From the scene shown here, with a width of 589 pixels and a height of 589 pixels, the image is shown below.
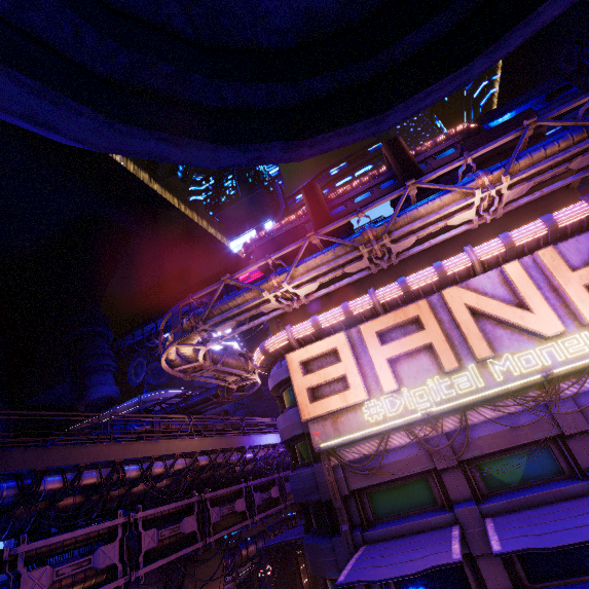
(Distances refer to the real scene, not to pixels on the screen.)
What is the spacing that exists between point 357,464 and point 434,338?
6.91 m

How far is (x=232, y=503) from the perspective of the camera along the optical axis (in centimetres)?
2292

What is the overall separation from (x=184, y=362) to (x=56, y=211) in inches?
2201

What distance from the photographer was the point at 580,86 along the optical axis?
163 feet

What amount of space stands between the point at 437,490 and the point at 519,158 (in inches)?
561

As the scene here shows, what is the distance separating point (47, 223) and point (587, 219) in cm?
7701

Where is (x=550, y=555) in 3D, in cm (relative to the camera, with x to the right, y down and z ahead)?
(960, 978, 1230)

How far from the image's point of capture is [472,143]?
2008 cm

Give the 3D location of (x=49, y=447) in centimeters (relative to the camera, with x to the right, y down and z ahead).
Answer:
(-875, 548, 1192)

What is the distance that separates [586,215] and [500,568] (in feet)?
48.9

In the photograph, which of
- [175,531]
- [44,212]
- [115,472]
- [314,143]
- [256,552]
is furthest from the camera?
[44,212]

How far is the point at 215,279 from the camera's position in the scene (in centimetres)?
7236

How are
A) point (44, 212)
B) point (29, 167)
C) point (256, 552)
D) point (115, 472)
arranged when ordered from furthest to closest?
point (44, 212), point (29, 167), point (256, 552), point (115, 472)

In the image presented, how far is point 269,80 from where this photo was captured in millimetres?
1178

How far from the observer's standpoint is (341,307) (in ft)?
57.1

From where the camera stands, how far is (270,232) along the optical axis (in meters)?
64.1

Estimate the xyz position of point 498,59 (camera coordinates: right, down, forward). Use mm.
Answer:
(779, -901, 1243)

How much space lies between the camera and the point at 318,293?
56.7ft

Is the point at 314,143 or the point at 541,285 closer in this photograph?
the point at 314,143

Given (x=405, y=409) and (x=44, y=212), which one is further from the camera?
(x=44, y=212)

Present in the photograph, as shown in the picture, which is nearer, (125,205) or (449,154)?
(449,154)

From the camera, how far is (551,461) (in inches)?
518

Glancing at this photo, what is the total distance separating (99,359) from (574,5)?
3900 inches
